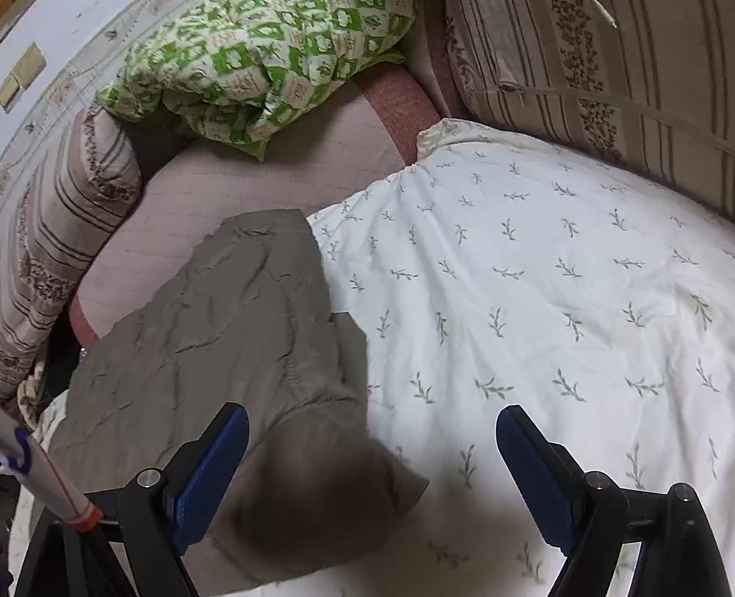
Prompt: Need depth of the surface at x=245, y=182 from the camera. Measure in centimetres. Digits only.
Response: 46.9

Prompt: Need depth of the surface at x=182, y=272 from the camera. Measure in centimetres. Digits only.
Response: 33.0

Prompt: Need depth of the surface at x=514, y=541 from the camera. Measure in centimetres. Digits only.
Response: 13.7

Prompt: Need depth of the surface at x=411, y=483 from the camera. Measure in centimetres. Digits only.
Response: 14.1

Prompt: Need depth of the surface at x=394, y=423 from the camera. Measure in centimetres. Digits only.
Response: 22.5

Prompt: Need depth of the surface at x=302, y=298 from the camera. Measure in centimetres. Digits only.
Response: 22.2

